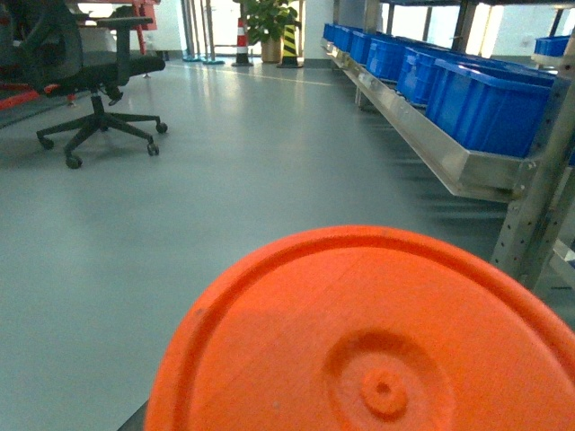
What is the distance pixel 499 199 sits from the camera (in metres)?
0.859

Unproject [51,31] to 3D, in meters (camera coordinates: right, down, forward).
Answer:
(-0.984, -0.782, 1.464)

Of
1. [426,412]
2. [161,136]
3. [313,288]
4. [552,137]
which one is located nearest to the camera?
[426,412]

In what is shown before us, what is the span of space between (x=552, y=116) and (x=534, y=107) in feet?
0.259

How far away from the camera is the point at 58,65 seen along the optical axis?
151.2 centimetres

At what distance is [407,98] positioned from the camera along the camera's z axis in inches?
53.59

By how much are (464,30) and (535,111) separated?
1927 mm

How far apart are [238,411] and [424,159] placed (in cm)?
103.5

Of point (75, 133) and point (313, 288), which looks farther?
point (75, 133)

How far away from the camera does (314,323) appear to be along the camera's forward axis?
9.3 cm

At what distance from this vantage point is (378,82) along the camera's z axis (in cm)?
152.2

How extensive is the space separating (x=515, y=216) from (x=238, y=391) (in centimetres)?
91.6

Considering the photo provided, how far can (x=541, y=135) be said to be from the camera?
2.415 ft

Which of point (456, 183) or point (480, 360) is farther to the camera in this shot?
point (456, 183)

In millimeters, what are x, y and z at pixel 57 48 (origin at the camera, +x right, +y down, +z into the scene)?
(-995, -740, 1519)

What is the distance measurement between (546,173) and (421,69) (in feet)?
2.109

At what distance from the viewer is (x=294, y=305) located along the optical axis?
9.7cm

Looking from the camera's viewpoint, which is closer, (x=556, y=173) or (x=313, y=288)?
(x=313, y=288)

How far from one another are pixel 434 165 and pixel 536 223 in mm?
276

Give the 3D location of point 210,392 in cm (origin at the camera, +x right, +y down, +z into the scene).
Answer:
(-1.9, 3.9, 8.2)

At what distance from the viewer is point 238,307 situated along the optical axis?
9.7cm

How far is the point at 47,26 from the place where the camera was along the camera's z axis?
4.736 feet

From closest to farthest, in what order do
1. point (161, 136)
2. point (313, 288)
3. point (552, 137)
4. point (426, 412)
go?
point (426, 412)
point (313, 288)
point (552, 137)
point (161, 136)
